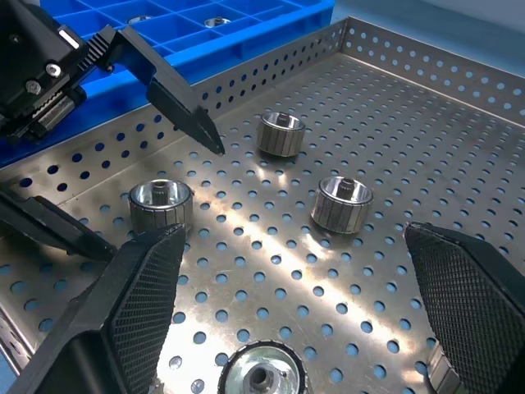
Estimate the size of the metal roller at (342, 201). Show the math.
Real span ~ 3.6 cm
Opposite edges: (334, 230), (349, 179)
Span in the image = sqrt((349 - 334)**2 + (230 - 179)**2) = 53 px
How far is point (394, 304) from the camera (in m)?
0.192
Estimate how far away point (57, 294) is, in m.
0.175
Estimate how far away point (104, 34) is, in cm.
16.6
